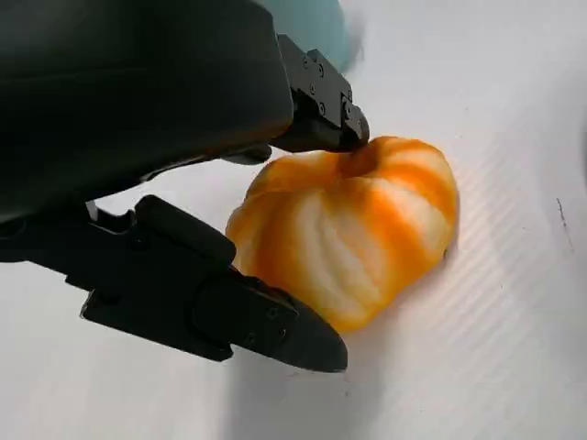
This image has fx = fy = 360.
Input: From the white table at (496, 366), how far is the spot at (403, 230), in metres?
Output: Roughly 0.058 m in a straight line.
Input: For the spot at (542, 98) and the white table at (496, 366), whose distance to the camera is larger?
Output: The more distant is the spot at (542, 98).
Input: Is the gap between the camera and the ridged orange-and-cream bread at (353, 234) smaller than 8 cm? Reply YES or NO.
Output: NO.
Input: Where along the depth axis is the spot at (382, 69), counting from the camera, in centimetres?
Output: Somewhere near 23.9 cm.
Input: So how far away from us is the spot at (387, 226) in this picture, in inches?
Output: Depth: 4.9 in.
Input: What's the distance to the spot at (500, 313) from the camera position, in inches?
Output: The spot at (500, 313) sits about 5.3 in away.
